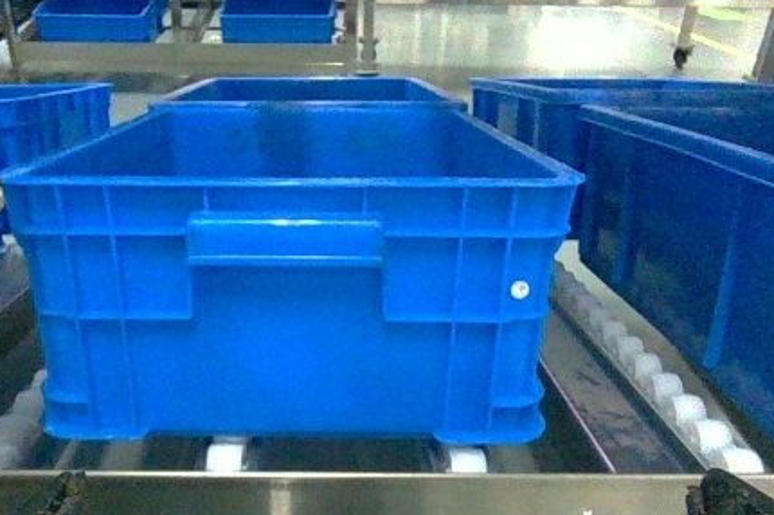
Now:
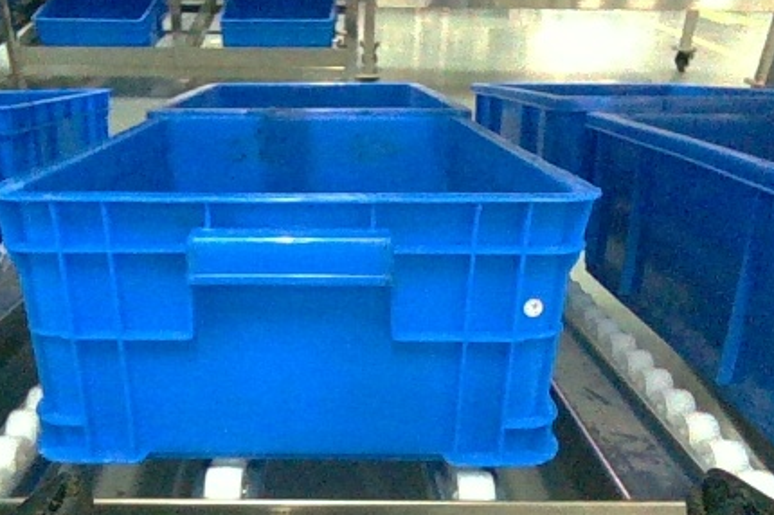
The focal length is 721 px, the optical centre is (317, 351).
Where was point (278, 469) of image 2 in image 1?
[276, 445]
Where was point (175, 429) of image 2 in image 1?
[176, 407]
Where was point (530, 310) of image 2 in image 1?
[516, 292]
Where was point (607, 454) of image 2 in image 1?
[594, 431]
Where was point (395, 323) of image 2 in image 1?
[386, 304]
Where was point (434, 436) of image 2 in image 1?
[425, 414]
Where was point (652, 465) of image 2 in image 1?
[637, 441]
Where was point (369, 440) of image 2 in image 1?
[364, 418]
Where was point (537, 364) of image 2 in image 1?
[524, 344]
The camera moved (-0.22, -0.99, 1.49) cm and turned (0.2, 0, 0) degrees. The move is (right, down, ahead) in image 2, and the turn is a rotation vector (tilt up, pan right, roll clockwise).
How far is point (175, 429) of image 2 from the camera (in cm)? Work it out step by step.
Same point in image 1: (176, 407)
Lens distortion: small
With the camera's turn undone = (176, 407) rotated by (-0.2, 0, 0) degrees = (176, 410)
Disparity in y = 410 − 429 = -19 px
Pixels from centre = 410 − 351 = 59 px
Depth = (focal length × move down − pixels from centre × move ahead) / disparity = (721 × (-0.99) − 59 × 1.49) / (-19) = (-713.79 − 87.91) / (-19) = -801.7 / (-19) = 42.2 cm
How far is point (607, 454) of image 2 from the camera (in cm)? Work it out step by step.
Same point in image 1: (594, 431)
Lens distortion: small
With the camera's turn undone = (594, 431) rotated by (-0.2, 0, 0) degrees = (594, 434)
Disparity in y = 434 − 454 = -20 px
Pixels from centre = 434 − 351 = 83 px
Depth = (focal length × move down − pixels from centre × move ahead) / disparity = (721 × (-0.99) − 83 × 1.49) / (-20) = (-713.79 − 123.67) / (-20) = -837.46 / (-20) = 41.9 cm
